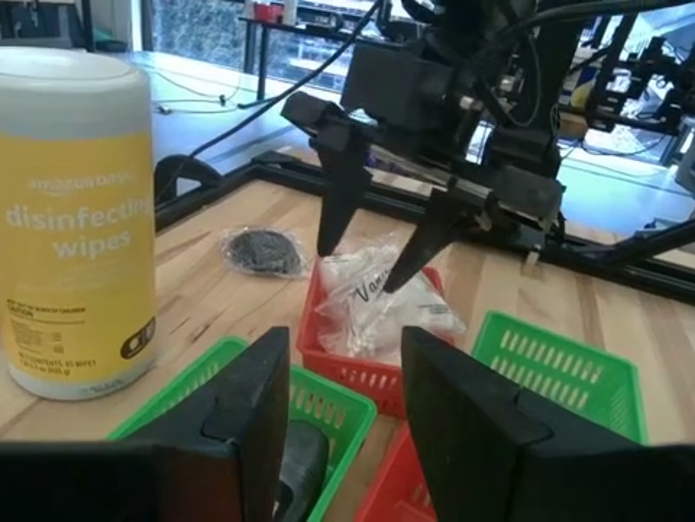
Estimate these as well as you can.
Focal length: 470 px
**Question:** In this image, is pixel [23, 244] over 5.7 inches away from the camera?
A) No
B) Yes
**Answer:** B)

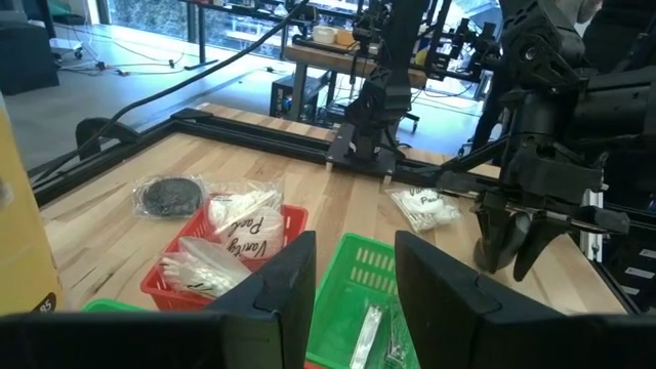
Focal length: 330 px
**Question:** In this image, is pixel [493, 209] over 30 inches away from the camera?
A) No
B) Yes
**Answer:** A)

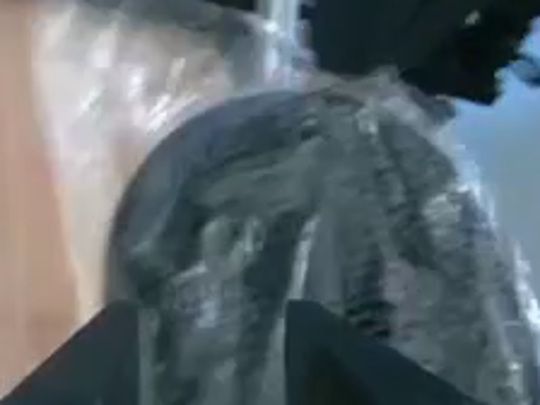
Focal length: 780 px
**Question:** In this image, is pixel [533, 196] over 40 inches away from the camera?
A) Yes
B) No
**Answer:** A)

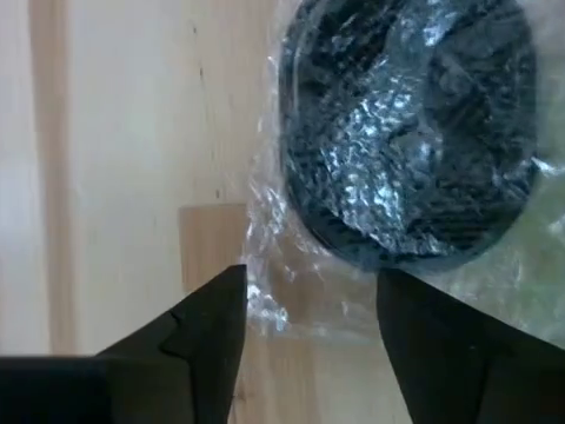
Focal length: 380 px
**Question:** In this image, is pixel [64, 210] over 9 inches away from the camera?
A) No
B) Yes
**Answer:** A)

